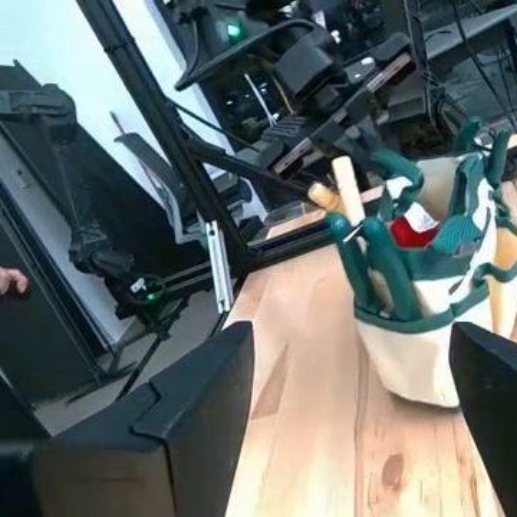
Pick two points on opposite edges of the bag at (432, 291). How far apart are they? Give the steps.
Actual size ≈ 18.0 cm
Edges: (417, 164), (446, 407)
Size in pixels = √((446 − 417)² + (407 − 164)²) = 245 px
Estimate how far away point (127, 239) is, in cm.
283.0
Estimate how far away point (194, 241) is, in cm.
284.2
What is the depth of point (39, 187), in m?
2.575
